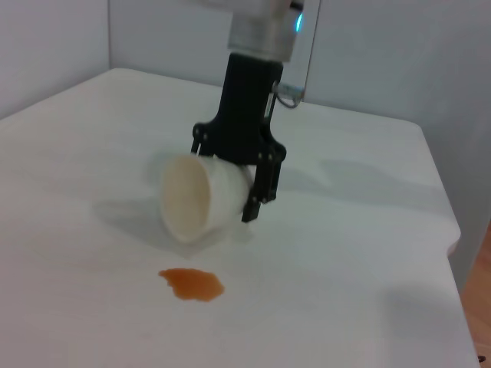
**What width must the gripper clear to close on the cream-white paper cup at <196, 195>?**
7.9 centimeters

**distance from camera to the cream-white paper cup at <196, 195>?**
41.6 centimeters

